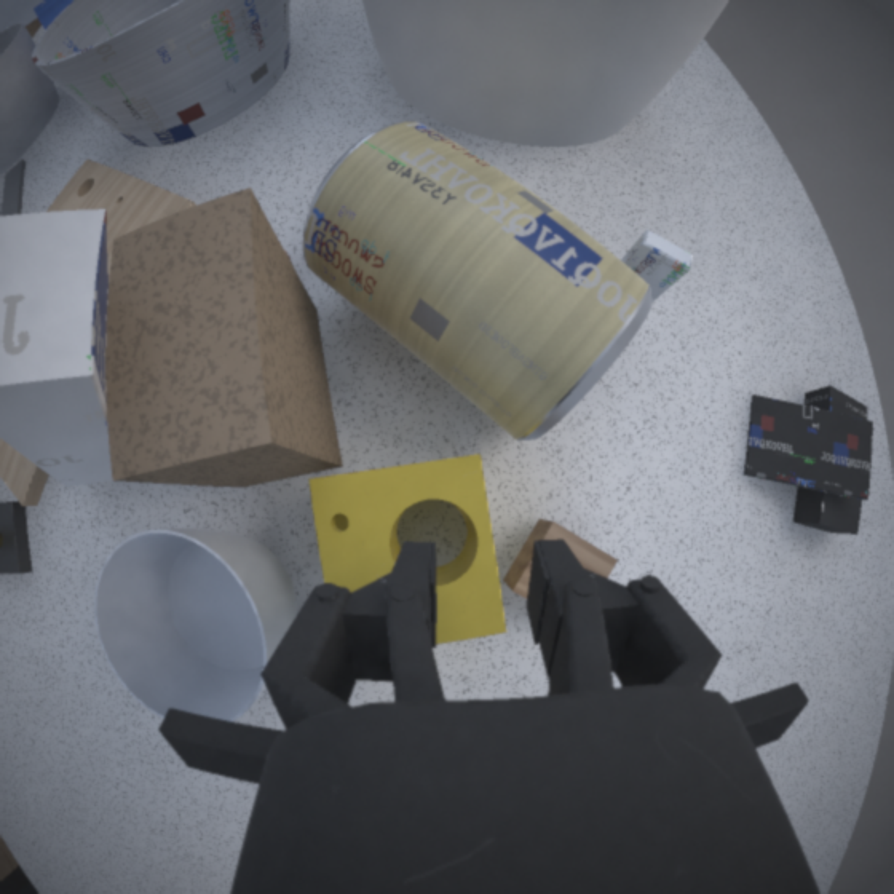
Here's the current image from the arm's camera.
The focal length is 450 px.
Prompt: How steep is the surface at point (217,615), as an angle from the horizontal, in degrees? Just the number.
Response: 0

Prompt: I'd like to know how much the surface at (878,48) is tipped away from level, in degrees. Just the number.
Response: 90

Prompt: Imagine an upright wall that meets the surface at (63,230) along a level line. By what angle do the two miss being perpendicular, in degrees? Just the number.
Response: 35

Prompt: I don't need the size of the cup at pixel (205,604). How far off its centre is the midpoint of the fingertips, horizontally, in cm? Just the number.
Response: 10.3

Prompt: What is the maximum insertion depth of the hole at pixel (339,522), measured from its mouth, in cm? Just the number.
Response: 0.6

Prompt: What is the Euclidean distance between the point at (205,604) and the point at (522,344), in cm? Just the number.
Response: 16.3

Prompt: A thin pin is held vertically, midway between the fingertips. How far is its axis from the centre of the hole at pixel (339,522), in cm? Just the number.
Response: 4.4

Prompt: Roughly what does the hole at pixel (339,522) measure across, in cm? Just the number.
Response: 0.6

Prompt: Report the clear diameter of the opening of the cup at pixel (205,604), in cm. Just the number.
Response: 6.9

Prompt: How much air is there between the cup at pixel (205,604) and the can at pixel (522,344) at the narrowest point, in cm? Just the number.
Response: 9.2

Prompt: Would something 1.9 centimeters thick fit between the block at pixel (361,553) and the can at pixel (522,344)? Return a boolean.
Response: false

